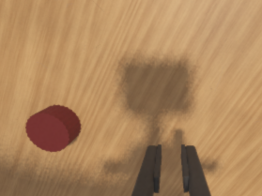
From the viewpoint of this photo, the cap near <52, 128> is 7.1in away.
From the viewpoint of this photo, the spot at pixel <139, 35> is 6.6in away.
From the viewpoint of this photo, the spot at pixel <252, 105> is 6.2in away.
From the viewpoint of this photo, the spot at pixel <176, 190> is 7.6in away.
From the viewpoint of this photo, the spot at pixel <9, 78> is 8.0in away.
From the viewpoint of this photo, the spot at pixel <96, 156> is 8.1in away.
